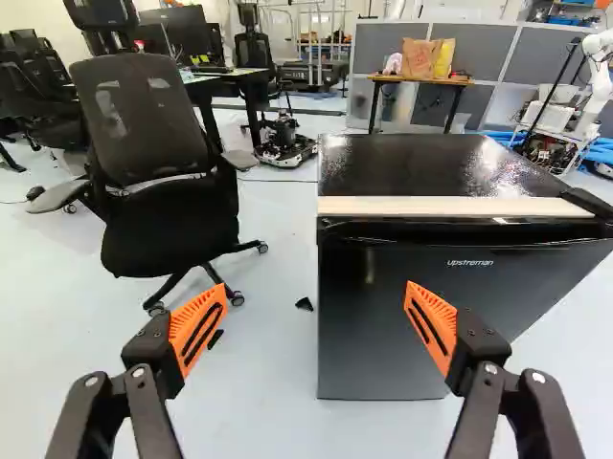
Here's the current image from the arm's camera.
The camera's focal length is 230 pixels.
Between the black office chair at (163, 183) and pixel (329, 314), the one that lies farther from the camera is the black office chair at (163, 183).
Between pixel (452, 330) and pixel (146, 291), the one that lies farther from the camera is pixel (146, 291).
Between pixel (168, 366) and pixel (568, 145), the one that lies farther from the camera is pixel (568, 145).
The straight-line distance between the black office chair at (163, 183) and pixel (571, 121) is 3162 mm.
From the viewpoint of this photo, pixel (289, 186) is 2074 mm away.
